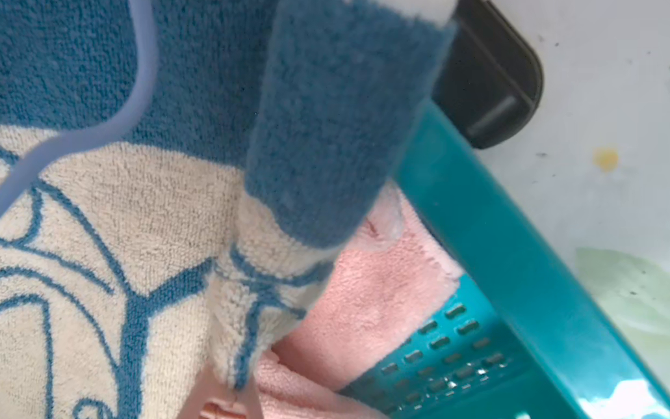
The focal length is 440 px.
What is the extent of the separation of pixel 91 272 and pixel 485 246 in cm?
13.0

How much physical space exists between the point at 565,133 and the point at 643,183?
0.103 ft

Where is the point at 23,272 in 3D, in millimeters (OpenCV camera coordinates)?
(-127, 24, 153)

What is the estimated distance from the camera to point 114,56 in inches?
4.46

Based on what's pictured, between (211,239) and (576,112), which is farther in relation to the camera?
(576,112)

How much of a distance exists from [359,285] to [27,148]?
0.145 meters

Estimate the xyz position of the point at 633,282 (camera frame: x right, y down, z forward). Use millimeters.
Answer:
(113, 28, 204)

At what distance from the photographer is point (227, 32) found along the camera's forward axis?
107mm

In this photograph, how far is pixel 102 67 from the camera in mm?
115

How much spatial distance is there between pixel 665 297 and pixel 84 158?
22.2cm

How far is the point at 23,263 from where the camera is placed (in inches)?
5.97

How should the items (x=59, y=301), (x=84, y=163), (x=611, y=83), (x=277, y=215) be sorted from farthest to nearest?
1. (x=611, y=83)
2. (x=59, y=301)
3. (x=84, y=163)
4. (x=277, y=215)

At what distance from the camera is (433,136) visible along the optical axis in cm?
10.9

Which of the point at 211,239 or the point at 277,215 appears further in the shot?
the point at 211,239

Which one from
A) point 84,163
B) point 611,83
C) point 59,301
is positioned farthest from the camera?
point 611,83

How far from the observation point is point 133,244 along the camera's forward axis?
0.457ft

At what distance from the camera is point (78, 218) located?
139 millimetres

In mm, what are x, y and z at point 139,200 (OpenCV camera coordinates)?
(-64, -3, 133)

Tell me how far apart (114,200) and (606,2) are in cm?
18.5

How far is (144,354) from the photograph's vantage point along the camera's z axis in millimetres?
154

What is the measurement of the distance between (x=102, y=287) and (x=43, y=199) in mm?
37

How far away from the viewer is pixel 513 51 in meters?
0.170

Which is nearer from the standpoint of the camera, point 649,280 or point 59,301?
point 59,301
